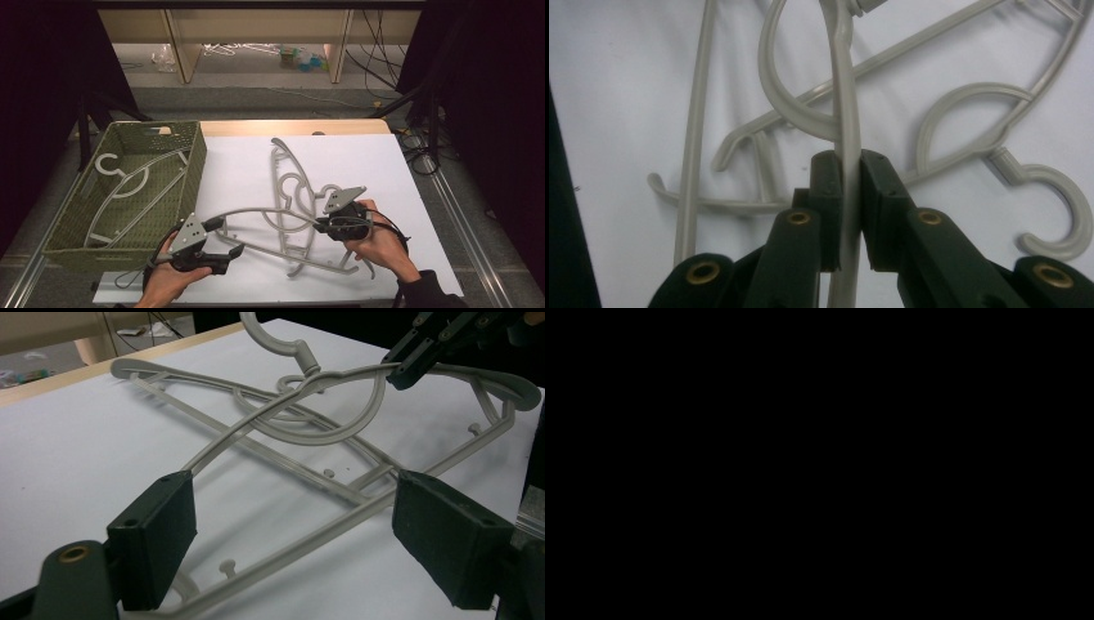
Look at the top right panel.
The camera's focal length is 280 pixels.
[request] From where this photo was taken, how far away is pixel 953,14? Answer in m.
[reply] 0.247 m
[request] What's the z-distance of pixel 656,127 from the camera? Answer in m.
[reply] 0.194 m
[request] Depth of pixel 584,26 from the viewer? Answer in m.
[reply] 0.220 m
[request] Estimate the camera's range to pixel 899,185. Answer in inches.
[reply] 3.0 in
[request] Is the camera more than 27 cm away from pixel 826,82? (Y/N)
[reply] N
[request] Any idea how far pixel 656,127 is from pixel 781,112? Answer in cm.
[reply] 13.5 cm
